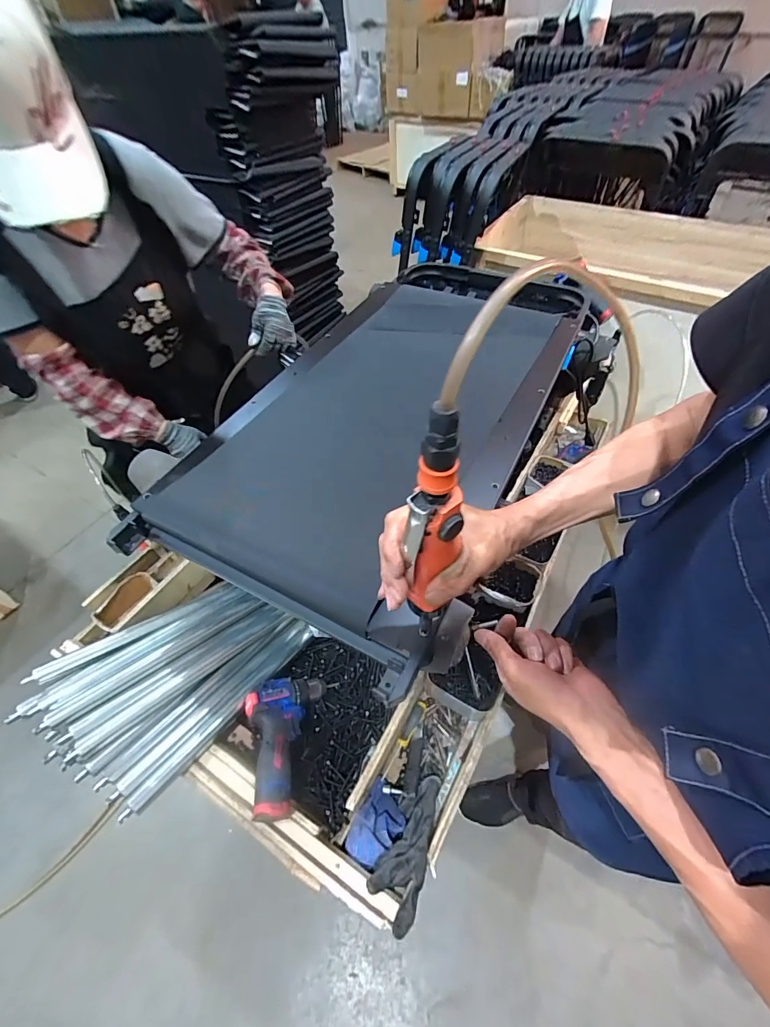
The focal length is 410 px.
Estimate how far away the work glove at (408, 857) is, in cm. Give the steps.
Edge pixels: (436, 775), (395, 938)
Real size ≈ 25.4 cm
Apparent size = √((436 − 395)² + (938 − 775)²) = 168 px
Distance from the camera = focal length × real size / apparent size = 410 × 25.4 / 168 = 62.0 cm
